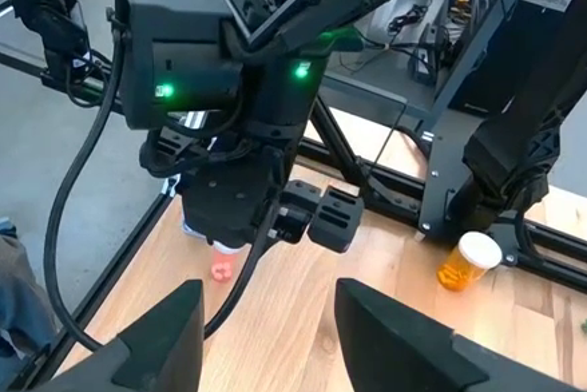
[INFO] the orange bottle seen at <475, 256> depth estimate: 47.7 centimeters
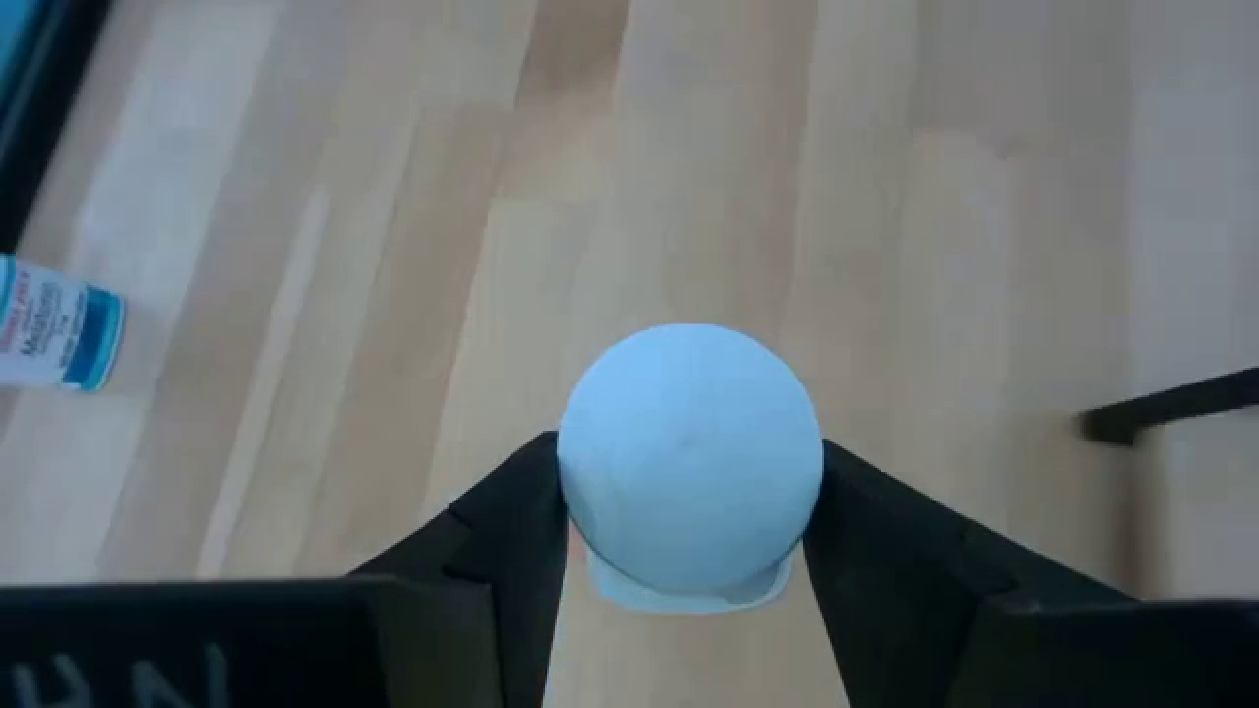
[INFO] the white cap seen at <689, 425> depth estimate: 9.1 centimeters
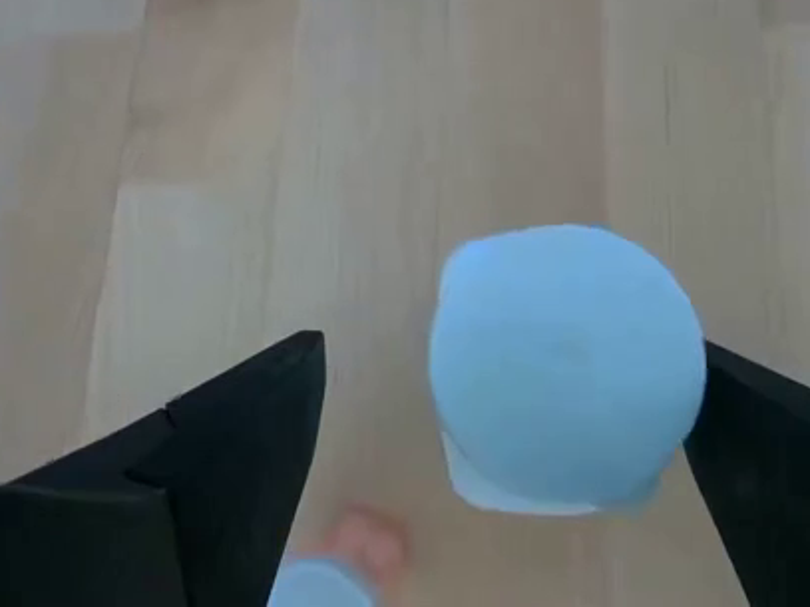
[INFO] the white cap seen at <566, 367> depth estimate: 8.6 centimeters
